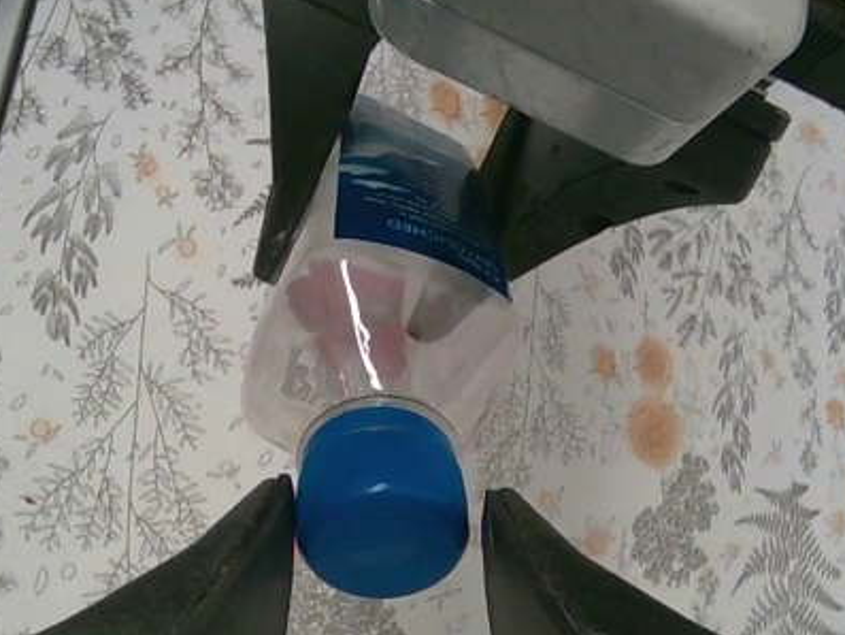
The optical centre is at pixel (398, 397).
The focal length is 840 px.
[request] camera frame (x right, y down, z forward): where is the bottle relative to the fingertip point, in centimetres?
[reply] -0.1, -3.1, 1.4
